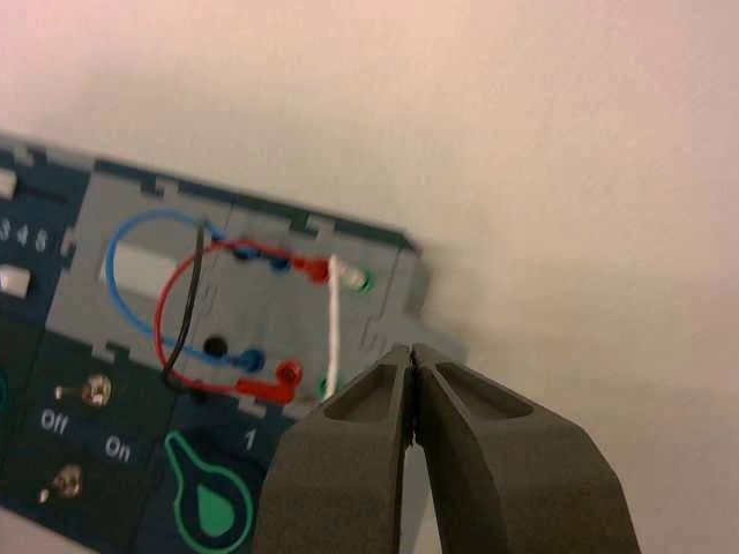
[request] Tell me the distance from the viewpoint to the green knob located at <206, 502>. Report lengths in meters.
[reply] 0.240
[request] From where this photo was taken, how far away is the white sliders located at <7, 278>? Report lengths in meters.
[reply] 0.290
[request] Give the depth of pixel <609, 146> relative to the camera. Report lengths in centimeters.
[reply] 29.8
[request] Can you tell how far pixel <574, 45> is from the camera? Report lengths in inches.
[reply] 12.2
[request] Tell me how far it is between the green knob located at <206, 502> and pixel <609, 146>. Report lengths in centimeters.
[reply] 30.3
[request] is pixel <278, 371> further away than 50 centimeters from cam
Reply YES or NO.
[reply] NO
